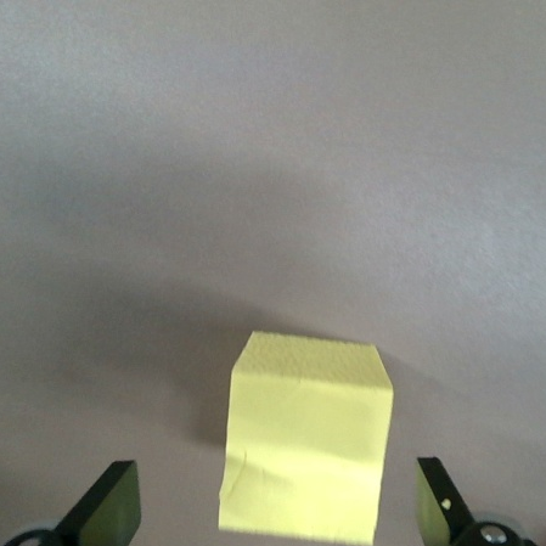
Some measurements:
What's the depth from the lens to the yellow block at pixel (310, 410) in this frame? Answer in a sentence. Looking through the camera, the yellow block at pixel (310, 410) is about 0.176 m away.
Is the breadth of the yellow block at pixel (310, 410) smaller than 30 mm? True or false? False.
